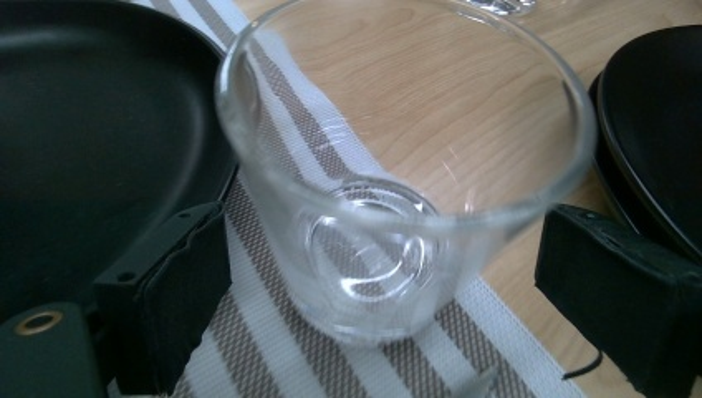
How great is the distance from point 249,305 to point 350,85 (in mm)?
134

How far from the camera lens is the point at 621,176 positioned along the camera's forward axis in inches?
5.17

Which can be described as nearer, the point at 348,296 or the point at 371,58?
the point at 348,296

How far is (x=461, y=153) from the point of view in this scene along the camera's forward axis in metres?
0.179

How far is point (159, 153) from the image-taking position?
157 mm

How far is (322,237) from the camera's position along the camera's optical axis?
0.132 m

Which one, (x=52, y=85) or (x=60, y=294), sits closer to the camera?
(x=60, y=294)

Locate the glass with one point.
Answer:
(398,206)

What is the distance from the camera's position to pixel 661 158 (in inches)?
6.24

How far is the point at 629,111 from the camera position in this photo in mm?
162

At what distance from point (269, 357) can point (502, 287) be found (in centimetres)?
9.0

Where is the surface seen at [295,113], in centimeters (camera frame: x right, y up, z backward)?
(-2.8, 4.4, -18.7)

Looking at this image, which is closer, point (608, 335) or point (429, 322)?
point (608, 335)

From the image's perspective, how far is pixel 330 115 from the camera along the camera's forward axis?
18.8 centimetres

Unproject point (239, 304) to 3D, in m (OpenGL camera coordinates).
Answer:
(-0.040, -0.038, -0.128)

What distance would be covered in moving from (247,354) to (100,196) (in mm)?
89

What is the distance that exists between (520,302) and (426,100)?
118mm

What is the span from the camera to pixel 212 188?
122 millimetres
